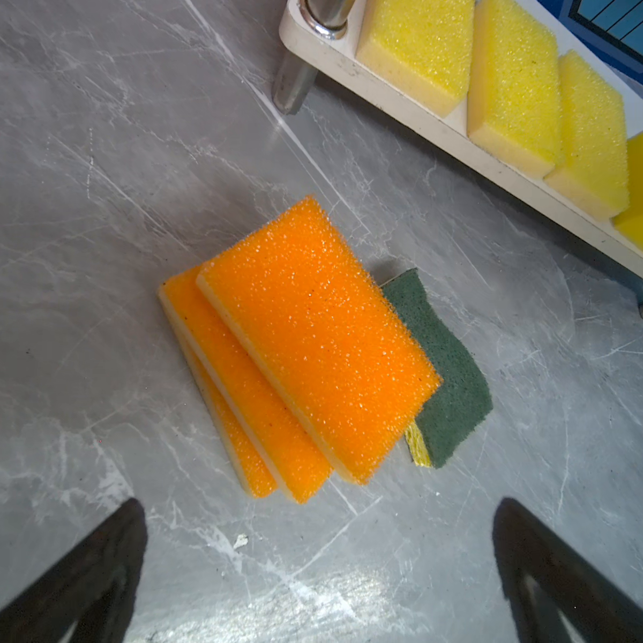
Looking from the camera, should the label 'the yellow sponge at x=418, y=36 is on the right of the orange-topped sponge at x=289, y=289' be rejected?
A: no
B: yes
A: no
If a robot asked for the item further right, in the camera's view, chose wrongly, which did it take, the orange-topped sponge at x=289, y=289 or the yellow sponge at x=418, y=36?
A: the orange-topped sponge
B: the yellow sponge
A: the orange-topped sponge
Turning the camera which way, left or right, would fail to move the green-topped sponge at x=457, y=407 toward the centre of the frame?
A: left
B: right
A: left
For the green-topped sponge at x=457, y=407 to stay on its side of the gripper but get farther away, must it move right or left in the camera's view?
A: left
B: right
B: right
